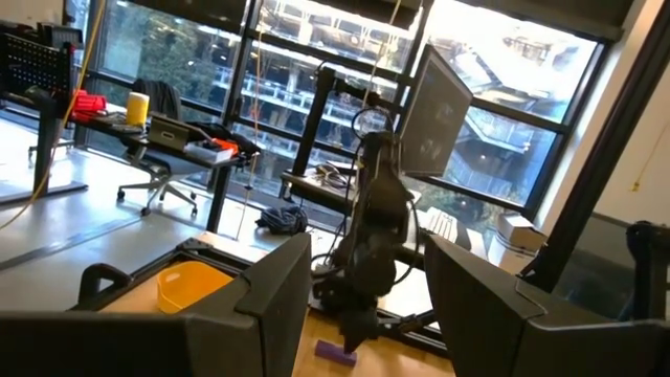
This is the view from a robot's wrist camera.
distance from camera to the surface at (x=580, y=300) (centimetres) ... 204.7
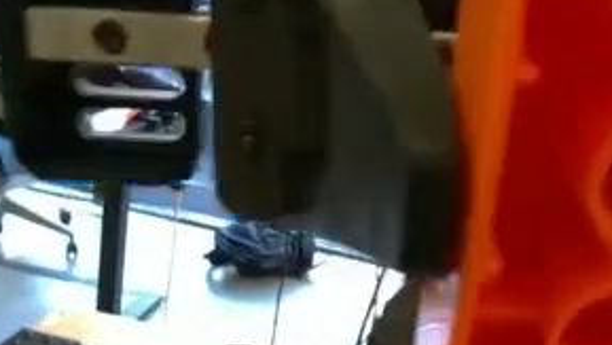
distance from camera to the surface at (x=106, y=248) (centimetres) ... 235.1
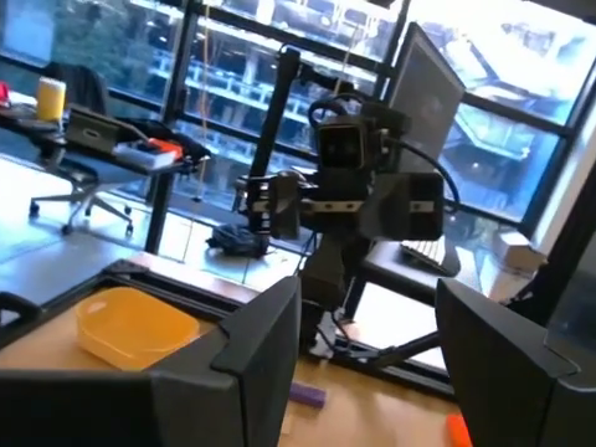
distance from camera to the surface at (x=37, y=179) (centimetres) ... 363.3
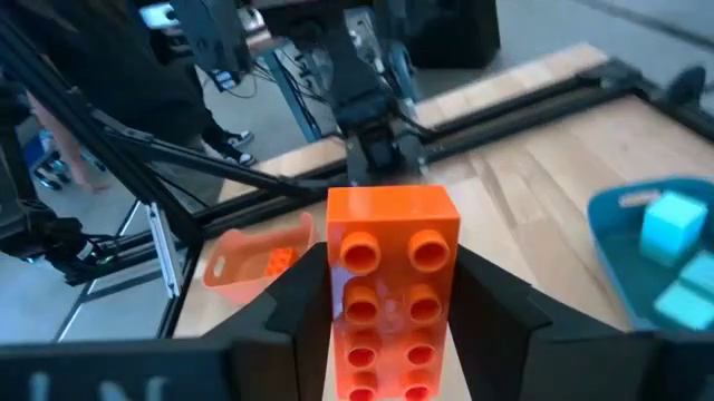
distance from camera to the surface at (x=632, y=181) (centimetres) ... 40.8
